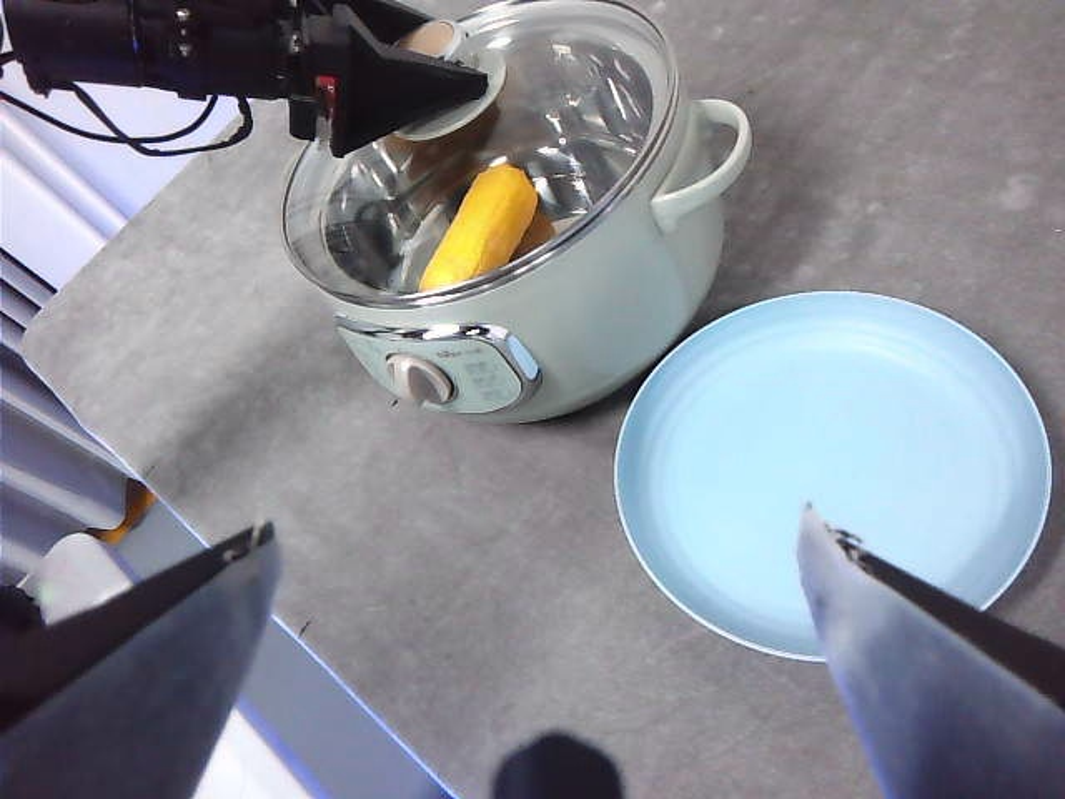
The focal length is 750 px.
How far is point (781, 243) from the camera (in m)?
0.478
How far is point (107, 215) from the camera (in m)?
1.374
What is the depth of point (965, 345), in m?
0.376
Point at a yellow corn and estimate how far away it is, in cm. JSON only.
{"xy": [496, 208], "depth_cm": 46.2}
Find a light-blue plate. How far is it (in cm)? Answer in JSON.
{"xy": [859, 406], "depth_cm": 39.5}
